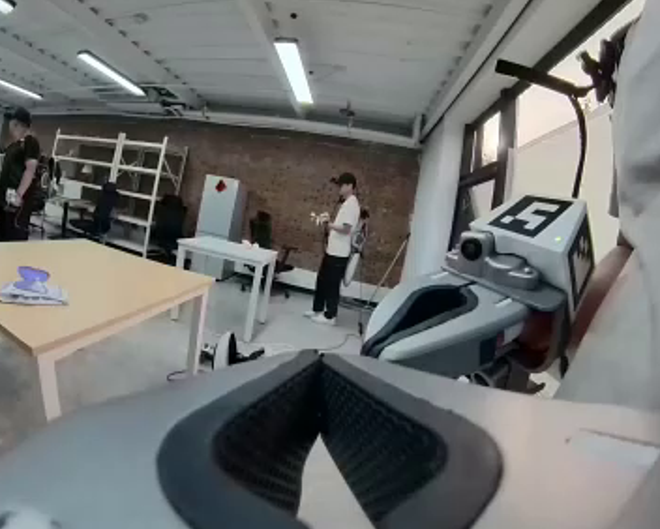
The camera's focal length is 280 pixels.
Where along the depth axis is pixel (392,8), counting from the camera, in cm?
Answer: 165.2 centimetres
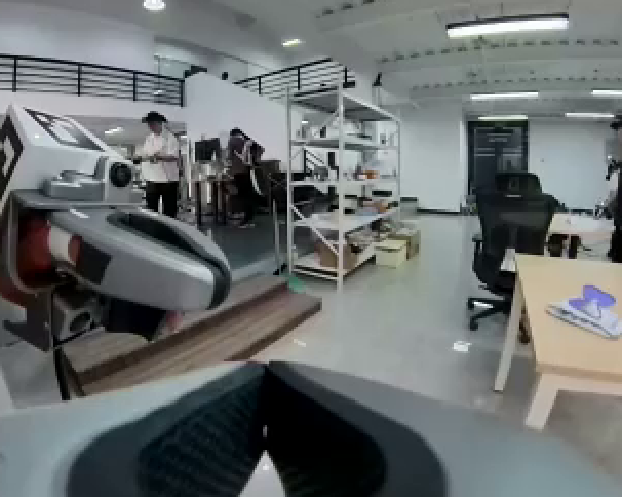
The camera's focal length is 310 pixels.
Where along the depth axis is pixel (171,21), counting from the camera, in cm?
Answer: 622.8 centimetres
